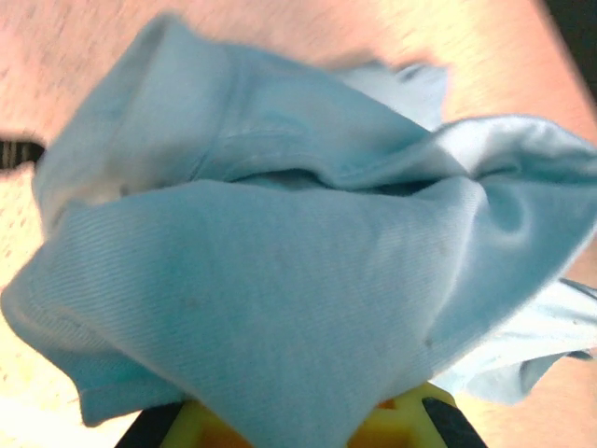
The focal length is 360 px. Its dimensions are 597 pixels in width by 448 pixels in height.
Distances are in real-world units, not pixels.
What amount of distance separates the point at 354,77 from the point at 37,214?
253 millimetres

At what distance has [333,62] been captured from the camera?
0.989 ft

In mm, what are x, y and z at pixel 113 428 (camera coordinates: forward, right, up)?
(224, -116, -128)

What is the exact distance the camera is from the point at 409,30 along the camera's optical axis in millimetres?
342

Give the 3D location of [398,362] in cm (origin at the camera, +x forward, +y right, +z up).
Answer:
(6.8, 1.9, -2.6)

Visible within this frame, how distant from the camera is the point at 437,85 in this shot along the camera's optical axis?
0.358m

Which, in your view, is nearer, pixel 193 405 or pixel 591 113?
pixel 193 405

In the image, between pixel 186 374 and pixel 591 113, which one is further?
pixel 591 113

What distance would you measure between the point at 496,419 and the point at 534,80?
40.3 centimetres

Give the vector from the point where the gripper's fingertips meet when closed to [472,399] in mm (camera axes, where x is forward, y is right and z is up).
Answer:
(293, 185, -154)

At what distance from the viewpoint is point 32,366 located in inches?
8.08

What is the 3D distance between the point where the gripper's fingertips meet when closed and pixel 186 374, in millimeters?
40

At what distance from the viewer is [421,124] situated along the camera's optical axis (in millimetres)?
345

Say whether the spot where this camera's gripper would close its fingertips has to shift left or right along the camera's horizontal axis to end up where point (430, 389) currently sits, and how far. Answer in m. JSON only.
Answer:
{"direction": "right", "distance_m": 0.023}

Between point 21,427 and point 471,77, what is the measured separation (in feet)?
1.549

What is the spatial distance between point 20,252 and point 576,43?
0.614 metres

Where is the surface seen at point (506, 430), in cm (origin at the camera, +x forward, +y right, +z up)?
(41.4, 24.1, -23.9)

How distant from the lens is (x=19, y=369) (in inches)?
7.98

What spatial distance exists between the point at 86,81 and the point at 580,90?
1.929ft

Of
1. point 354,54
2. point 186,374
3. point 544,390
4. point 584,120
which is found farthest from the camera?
point 584,120

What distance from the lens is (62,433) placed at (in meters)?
0.212

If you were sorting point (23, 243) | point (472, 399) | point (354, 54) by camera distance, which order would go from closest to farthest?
1. point (23, 243)
2. point (354, 54)
3. point (472, 399)

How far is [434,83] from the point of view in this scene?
35.5 cm

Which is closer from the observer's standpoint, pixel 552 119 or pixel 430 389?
pixel 430 389

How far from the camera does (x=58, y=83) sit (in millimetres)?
211

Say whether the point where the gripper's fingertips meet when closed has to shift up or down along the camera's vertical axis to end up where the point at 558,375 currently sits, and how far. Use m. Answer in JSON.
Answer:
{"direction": "down", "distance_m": 0.163}

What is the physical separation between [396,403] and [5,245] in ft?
0.746
